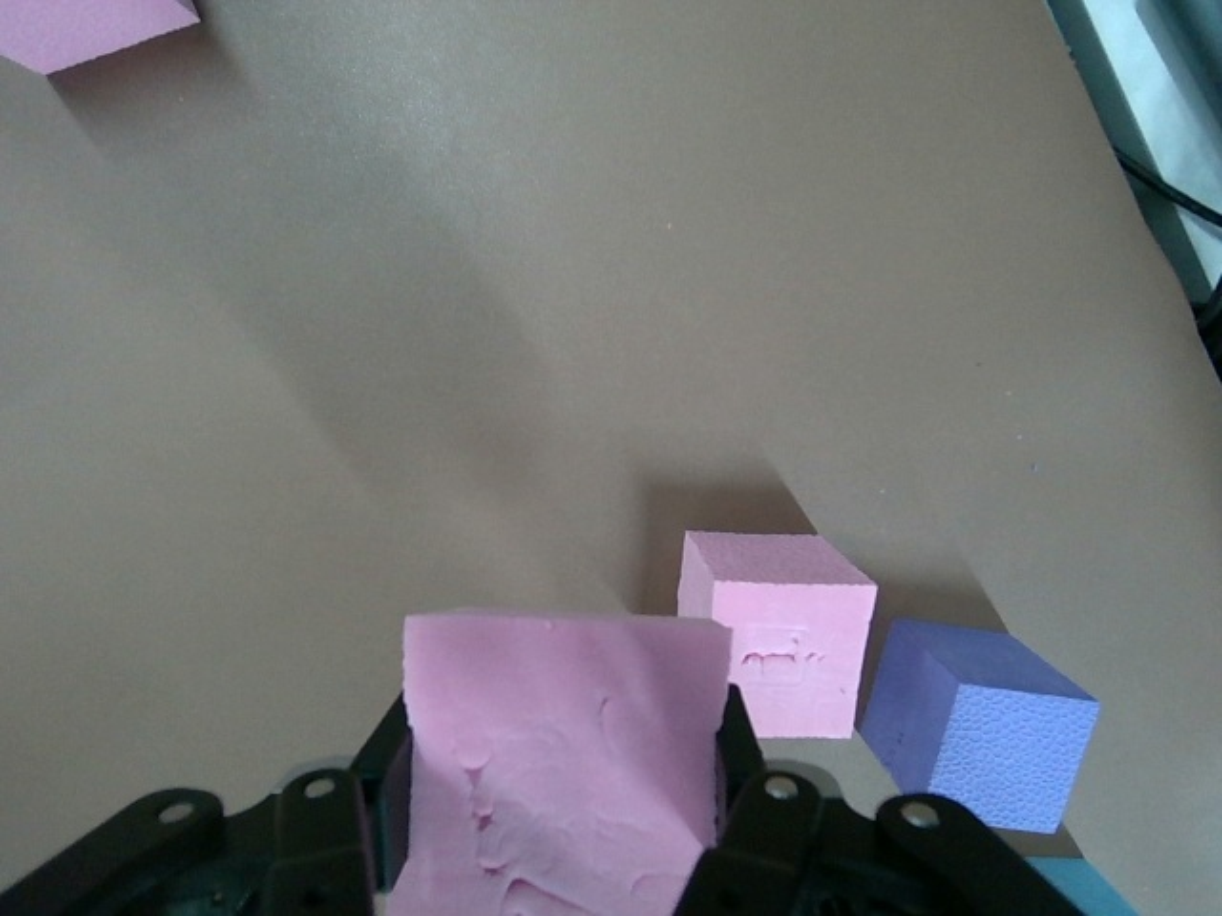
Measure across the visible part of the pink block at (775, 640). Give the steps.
True size ≈ 8.0 cm
Edges: (773, 736), (778, 535)
Apparent size = √((778 - 773)² + (736 - 535)²) = 201 px
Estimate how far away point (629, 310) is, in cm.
29.7
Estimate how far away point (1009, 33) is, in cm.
28.6
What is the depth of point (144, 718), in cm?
31.8
